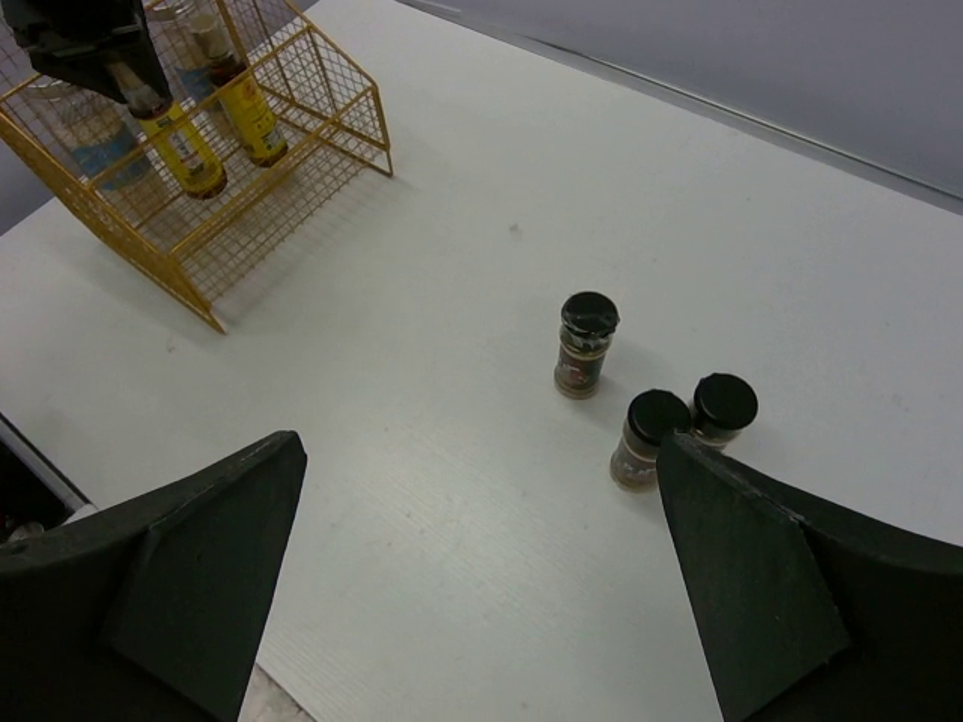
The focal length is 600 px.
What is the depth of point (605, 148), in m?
0.659
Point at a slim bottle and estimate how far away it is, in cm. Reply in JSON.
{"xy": [185, 151], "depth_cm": 53.2}
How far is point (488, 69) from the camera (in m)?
0.743
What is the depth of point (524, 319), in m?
0.552
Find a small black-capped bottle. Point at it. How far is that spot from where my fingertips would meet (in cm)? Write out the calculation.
Where the fingertips would meet: at (476, 442), depth ≈ 14.9 cm
Small black-capped bottle: at (590, 316), depth ≈ 42.5 cm
Ahead = object depth − fingertip depth = 42.5 − 14.9 = 27.6 cm
Right of the fingertips ≈ 8.2 cm
Down from the fingertips ≈ -5.1 cm
Straight-line distance = √(ahead² + right² + down²) = √(27.6² + 8.2² + (-5.1)²) = 29.2 cm
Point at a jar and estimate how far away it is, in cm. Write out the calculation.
Location: (724, 399)
Edge pixels: (697, 386), (741, 429)
Size in the image = √((741 − 697)² + (429 − 386)²) = 62 px
Real size ≈ 3.8 cm
Distance from the camera = focal length × real size ÷ size in the image = 600 × 3.8 ÷ 62 = 36.8 cm
